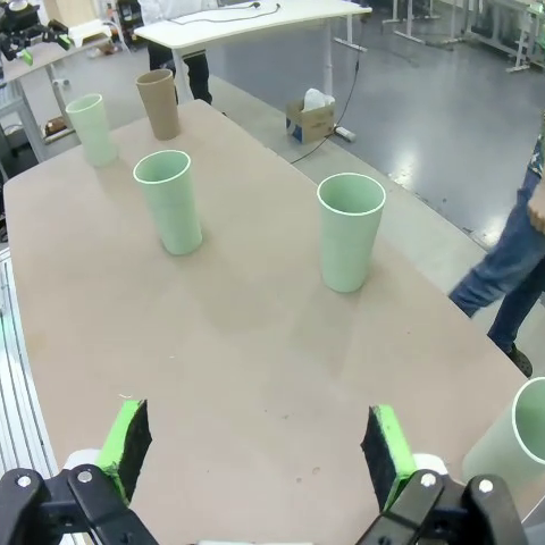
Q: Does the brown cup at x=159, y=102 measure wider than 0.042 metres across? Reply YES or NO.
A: YES.
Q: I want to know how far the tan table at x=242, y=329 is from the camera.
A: 0.576 metres.
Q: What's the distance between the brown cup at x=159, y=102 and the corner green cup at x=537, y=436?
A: 0.945 metres.
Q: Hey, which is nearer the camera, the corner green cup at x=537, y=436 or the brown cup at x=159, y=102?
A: The corner green cup.
